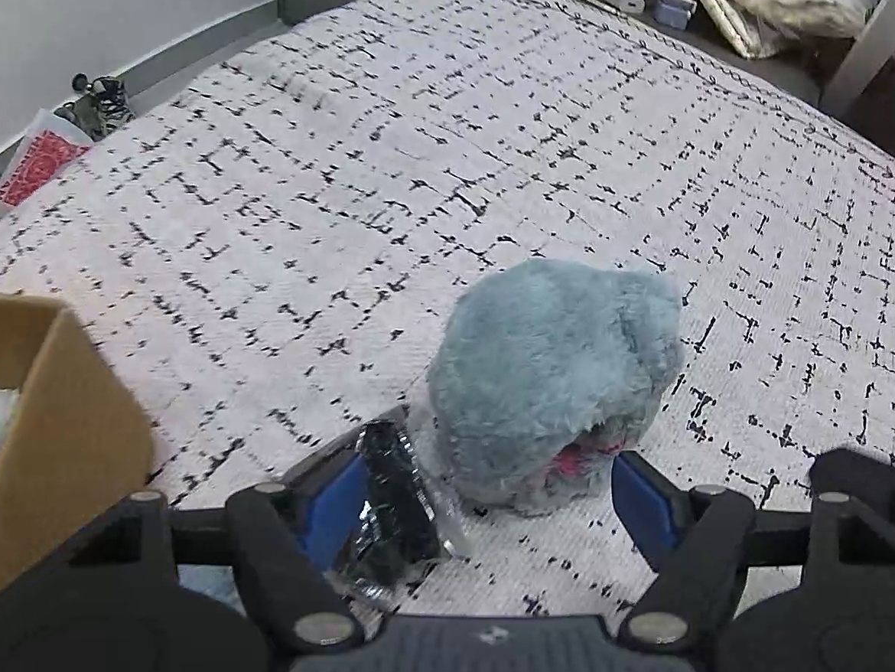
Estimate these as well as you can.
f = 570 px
1. camera to the cardboard box distance pls
Use metres. Digits only.
0.128
2. From this photo, how wide is the fluffy blue-grey plush toy? Use metres. Digits only.
0.080
3. Work out how far the patterned bedspread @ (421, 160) is from the fluffy blue-grey plush toy @ (550, 383). Use metres. Digits only.
0.210
4. Estimate, in the real 3D scene, the distance from the desk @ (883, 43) to the cardboard box @ (39, 413). Use metres. Digits only.
0.757
5. Quick one: depth of the patterned bedspread? Use metres. Digits only.
0.337
